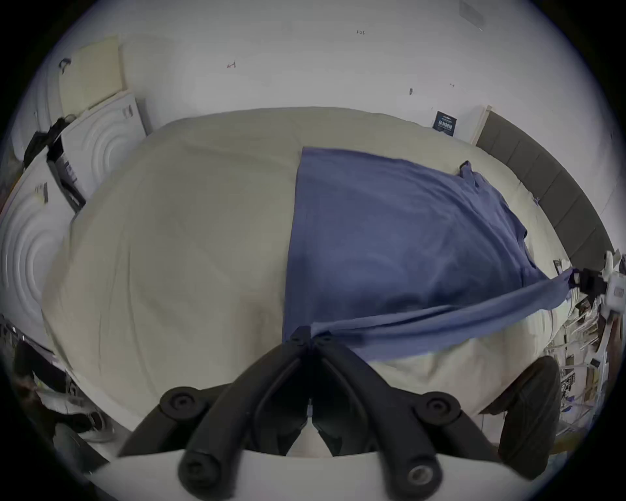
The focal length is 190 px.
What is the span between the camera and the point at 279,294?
0.199 meters

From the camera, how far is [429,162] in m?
0.425

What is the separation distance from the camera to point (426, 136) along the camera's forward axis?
24.53 inches

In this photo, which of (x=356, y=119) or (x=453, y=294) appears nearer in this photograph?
(x=453, y=294)

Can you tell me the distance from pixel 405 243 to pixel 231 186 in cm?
30.0

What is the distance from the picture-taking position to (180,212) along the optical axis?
10.44 inches

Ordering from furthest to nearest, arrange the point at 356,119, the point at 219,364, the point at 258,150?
1. the point at 356,119
2. the point at 258,150
3. the point at 219,364

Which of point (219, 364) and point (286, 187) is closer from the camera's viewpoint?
point (219, 364)

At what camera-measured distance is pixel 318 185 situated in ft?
0.984

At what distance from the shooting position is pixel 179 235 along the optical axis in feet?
0.786

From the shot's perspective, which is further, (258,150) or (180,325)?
(258,150)

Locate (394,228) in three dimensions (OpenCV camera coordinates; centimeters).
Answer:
(11.0, -3.1, 23.6)

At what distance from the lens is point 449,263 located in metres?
0.218

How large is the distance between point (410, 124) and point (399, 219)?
88.1 centimetres

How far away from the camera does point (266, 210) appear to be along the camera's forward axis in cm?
26.8

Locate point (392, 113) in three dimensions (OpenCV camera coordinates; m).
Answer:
(0.451, -0.784, 0.803)

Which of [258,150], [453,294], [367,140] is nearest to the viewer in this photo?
[453,294]

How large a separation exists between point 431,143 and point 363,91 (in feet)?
1.602

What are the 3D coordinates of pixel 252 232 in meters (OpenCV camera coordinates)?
(-0.083, -0.026, 0.246)

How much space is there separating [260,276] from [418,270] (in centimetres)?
19.7

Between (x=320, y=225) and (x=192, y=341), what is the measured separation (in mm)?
217

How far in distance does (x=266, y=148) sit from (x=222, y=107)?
0.770 metres

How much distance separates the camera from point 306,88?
0.708 meters
